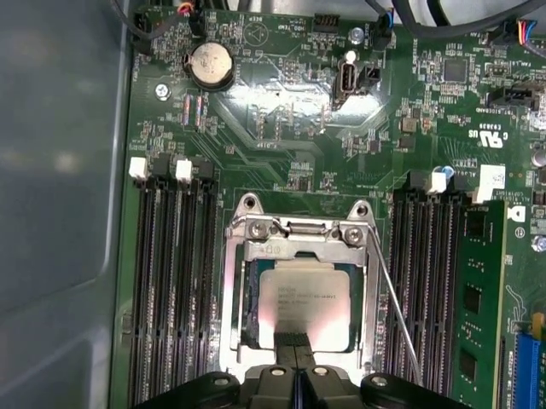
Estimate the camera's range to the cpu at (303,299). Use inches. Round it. 6 inches
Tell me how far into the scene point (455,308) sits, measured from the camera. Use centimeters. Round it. 16 centimeters
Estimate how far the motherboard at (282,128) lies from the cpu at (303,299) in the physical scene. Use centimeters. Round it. 8 centimeters
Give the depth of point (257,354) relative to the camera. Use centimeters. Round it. 15 centimeters
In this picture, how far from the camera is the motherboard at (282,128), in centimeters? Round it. 17 centimeters
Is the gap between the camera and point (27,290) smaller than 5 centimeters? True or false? false
